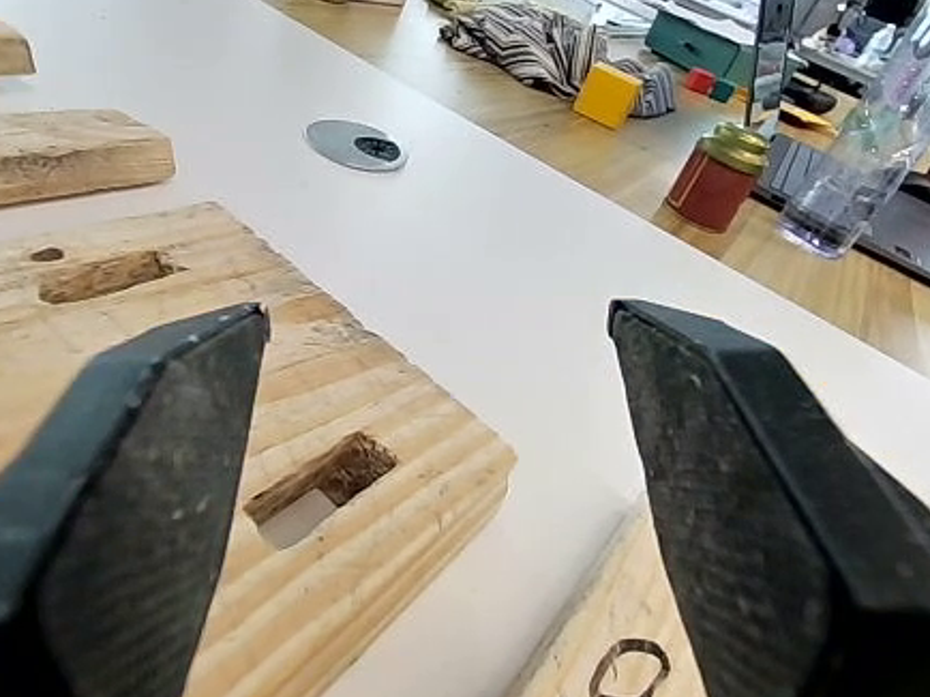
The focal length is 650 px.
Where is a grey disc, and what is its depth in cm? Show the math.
Position in the image: (352, 144)
Edges: (307, 129), (407, 162)
Apparent size = sqrt((407 - 307)^2 + (162 - 129)^2) = 105 px
Real size: about 6.0 cm
Distance = focal length * real size / apparent size = 650 * 6.0 / 105 = 37.1 cm
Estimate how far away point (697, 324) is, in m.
0.08
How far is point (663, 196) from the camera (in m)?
0.52
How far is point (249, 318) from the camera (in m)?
0.10
